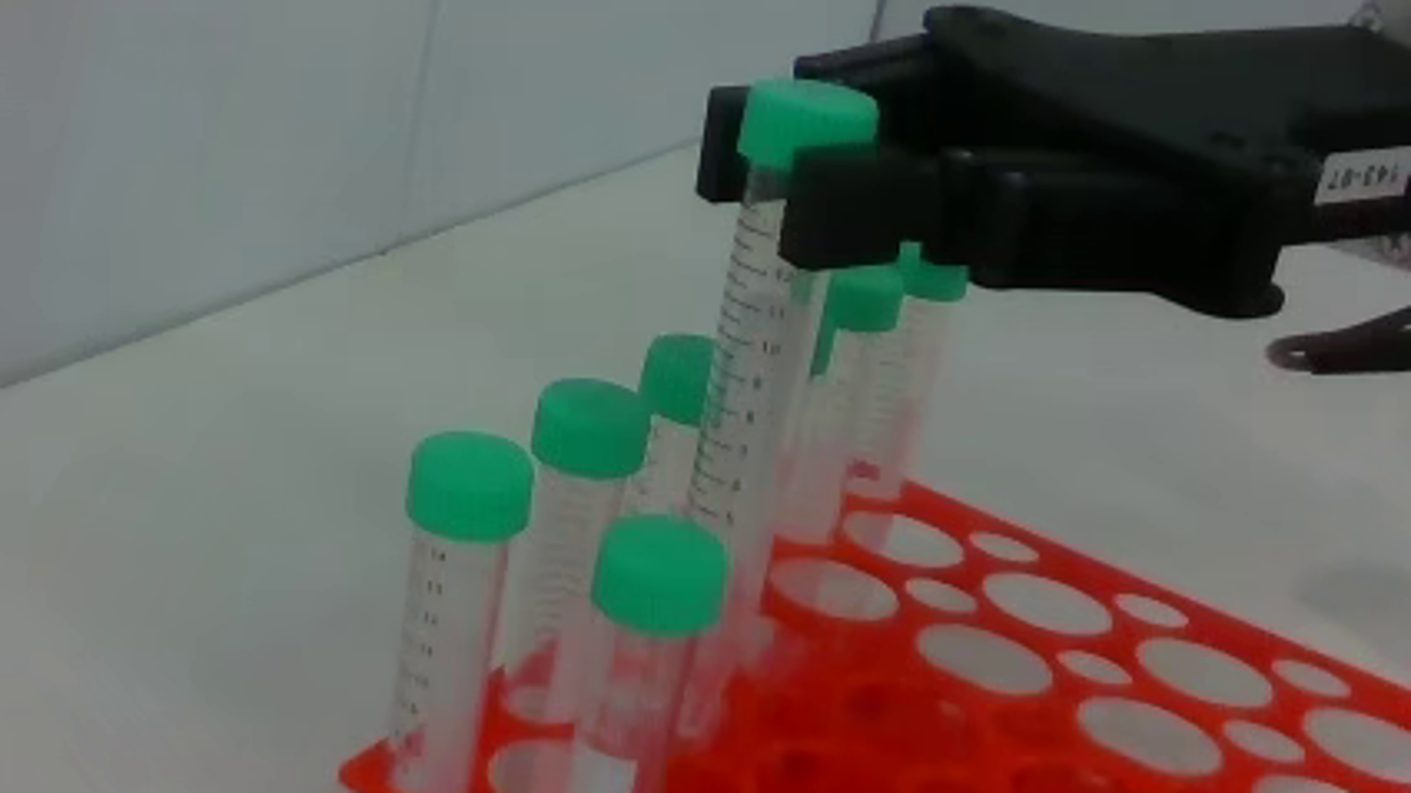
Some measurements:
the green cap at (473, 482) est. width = 20mm.
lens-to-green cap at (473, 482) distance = 325mm.
